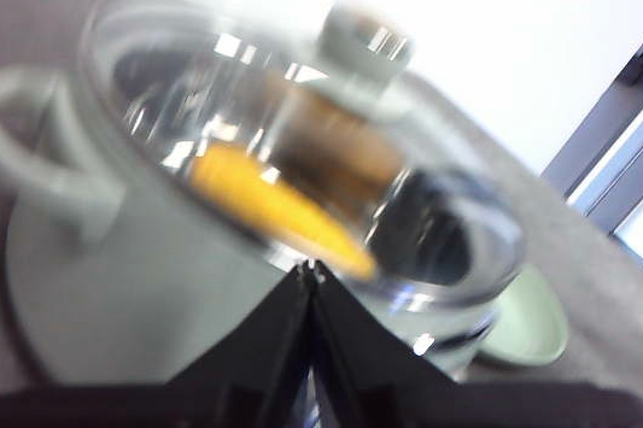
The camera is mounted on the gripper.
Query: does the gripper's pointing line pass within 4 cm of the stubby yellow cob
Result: nope
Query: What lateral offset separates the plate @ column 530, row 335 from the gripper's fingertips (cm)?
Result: right by 19.1 cm
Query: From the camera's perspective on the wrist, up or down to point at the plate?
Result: down
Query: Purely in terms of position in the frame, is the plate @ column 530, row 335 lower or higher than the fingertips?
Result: lower
